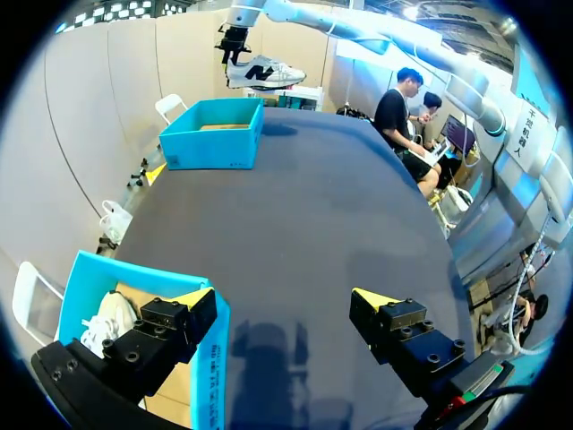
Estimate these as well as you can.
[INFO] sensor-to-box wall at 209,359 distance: 0.18 meters
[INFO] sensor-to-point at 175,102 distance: 1.44 meters
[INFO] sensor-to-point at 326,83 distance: 1.88 meters
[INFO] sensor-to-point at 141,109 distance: 1.42 meters
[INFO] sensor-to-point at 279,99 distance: 1.66 meters
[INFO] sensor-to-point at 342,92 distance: 1.81 meters
